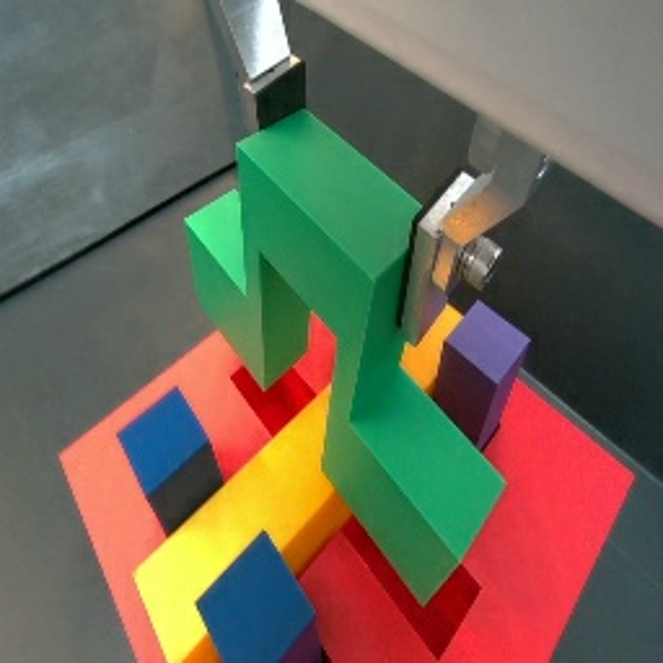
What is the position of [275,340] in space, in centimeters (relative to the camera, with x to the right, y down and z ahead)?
(-2.3, 0.3, 19.1)

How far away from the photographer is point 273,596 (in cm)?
13.7

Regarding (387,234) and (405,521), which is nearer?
(387,234)

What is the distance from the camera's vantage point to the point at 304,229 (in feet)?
0.413

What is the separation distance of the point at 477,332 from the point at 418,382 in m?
0.036

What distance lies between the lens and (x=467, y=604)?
209 millimetres

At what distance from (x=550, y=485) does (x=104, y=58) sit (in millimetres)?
509

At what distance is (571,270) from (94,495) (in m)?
0.320

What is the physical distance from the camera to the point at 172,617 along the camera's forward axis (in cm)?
15.9

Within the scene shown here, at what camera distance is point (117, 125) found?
17.11 inches

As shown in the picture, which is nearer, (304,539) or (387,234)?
(387,234)

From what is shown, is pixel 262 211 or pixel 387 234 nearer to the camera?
pixel 387 234

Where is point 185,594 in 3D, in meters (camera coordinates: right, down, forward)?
(-0.057, 0.080, 0.163)

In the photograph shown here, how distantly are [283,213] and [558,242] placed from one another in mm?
235

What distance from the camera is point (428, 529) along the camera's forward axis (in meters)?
0.135

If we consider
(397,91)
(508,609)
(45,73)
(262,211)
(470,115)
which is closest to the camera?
(262,211)

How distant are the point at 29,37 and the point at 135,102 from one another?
10.2 cm

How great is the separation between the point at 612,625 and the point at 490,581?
9.9 centimetres

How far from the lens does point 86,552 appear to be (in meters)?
0.254

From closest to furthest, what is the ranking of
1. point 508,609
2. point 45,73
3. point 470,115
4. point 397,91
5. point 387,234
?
point 387,234 → point 508,609 → point 470,115 → point 397,91 → point 45,73

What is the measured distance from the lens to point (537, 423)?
0.234 meters

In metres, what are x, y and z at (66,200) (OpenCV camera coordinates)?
(-0.262, -0.099, 0.406)

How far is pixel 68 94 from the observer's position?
0.416 m
